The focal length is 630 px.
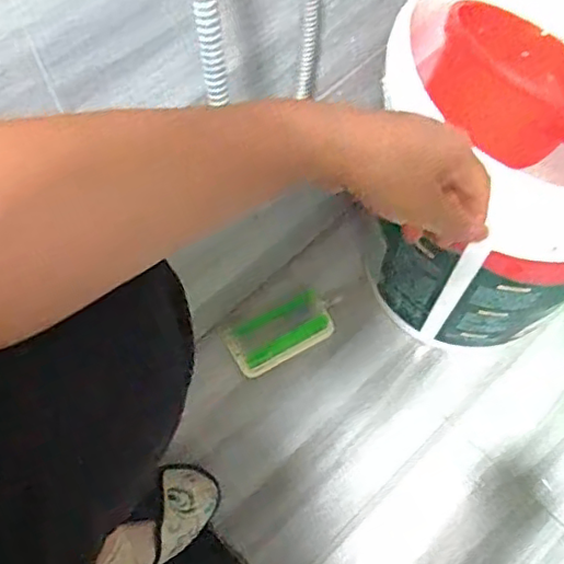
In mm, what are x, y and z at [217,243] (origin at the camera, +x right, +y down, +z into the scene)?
(-69, -38, 702)

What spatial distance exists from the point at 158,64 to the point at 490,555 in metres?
0.603

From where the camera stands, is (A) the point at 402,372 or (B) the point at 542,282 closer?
(B) the point at 542,282

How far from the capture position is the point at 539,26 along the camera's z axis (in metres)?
0.652

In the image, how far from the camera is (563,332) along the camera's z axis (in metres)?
0.785

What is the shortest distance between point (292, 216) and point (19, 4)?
1.502ft

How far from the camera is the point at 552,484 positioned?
28.03 inches

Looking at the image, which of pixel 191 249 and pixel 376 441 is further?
pixel 376 441

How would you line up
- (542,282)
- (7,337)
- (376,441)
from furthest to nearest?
(376,441) → (542,282) → (7,337)

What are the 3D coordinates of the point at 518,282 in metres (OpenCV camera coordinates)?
(0.228, 0.002, 0.610)

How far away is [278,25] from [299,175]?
0.264 metres

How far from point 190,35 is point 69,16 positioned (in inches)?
3.78

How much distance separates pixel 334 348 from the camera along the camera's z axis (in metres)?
0.809

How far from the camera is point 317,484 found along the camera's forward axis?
0.736 metres

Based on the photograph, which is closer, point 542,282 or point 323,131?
point 323,131

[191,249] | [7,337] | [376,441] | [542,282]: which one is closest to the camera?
[7,337]

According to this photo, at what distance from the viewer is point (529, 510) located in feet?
2.312

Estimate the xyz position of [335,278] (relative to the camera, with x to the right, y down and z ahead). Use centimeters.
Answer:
(7.2, -0.1, 84.9)

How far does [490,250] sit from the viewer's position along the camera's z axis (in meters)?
0.581

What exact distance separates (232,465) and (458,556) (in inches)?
11.21

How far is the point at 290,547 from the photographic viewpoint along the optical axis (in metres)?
0.700

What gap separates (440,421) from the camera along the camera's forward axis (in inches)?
30.00

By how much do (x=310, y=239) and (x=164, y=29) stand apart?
0.445 metres
